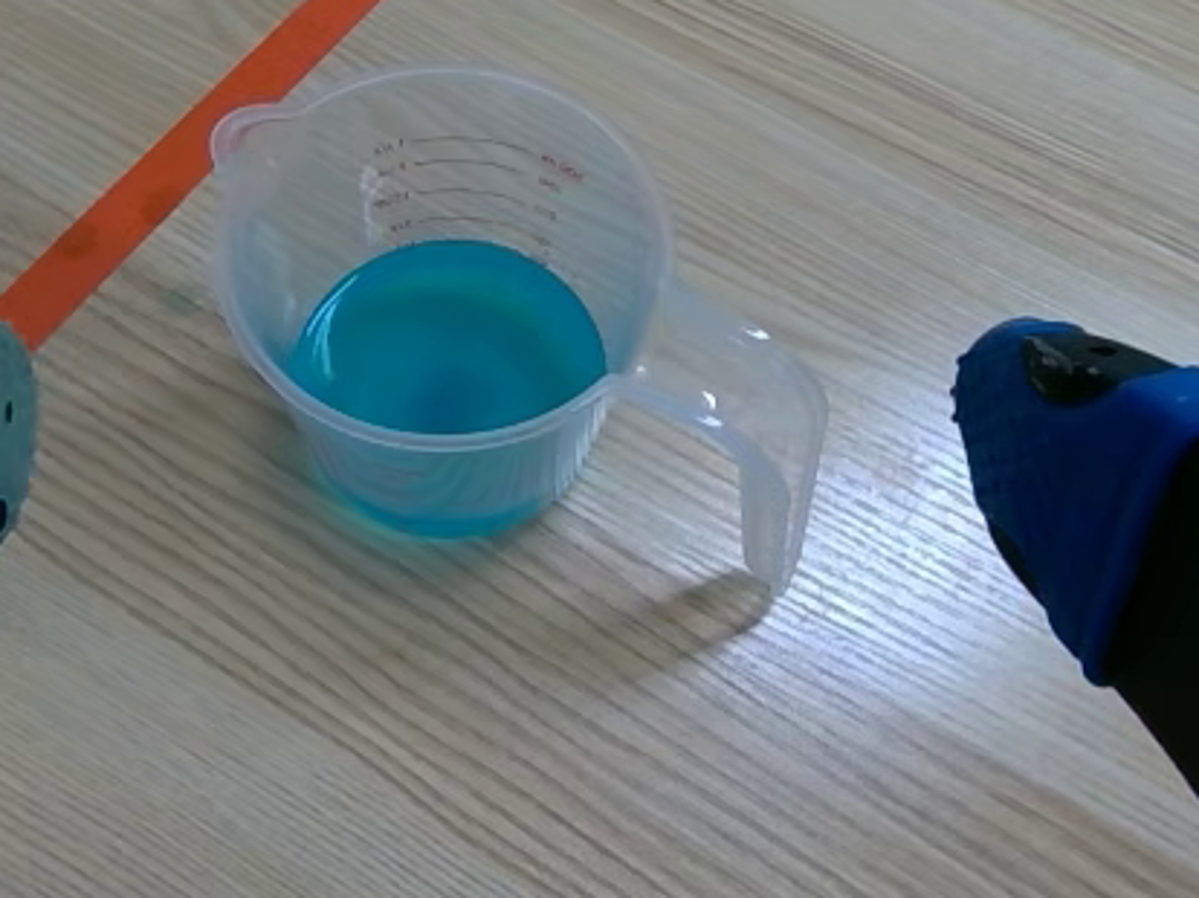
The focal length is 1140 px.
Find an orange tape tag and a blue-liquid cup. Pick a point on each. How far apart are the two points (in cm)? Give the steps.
Orange tape tag: pixel (47, 294), depth ≈ 31.5 cm
Blue-liquid cup: pixel (401, 157), depth ≈ 26.5 cm
Difference across the image ≈ 11.2 cm
Depth difference = 31.5 - 26.5 = 5.0 cm
Distance = sqrt(difference across the image^2 + depth difference^2) = sqrt(11.2^2 + 5.0^2) = 12.3 cm
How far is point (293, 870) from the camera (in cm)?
25.2
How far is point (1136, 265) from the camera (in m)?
0.360
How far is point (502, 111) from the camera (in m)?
0.257
